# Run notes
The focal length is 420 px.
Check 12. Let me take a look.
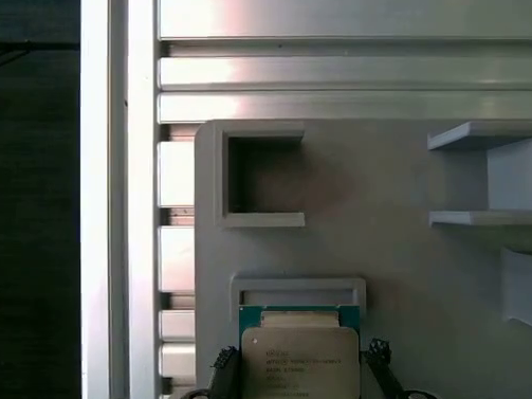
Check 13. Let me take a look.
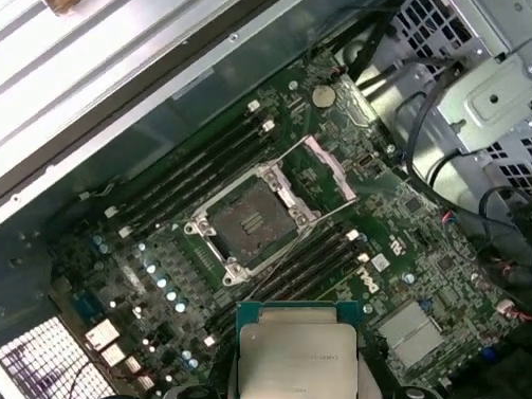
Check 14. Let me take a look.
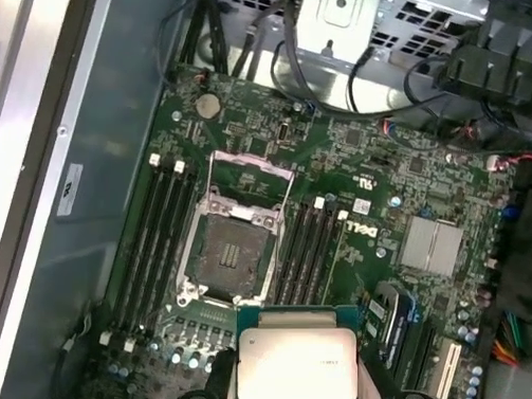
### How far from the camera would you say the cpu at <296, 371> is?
~0.149 meters

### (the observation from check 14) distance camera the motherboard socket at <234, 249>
~0.348 meters

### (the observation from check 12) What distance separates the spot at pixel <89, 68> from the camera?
~0.200 meters

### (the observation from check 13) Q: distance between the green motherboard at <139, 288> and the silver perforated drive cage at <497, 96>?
~0.318 meters

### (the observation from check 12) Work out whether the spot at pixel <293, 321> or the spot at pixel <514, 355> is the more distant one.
the spot at pixel <514, 355>

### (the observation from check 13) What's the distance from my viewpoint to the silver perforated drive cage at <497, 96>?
~0.283 meters

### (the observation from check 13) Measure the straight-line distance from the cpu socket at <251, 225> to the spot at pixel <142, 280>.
~0.106 meters

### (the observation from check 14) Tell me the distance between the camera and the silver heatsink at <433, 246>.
~0.343 meters

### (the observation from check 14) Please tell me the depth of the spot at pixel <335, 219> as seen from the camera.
~0.346 meters

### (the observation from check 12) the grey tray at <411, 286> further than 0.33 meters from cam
no

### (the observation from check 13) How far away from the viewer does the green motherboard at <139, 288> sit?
~0.365 meters

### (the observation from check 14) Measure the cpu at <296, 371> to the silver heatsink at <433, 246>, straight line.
~0.232 meters

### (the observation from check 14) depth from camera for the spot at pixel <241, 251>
~0.348 meters

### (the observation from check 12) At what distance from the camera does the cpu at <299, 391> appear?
~0.154 meters

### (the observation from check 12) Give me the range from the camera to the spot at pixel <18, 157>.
~1.050 meters

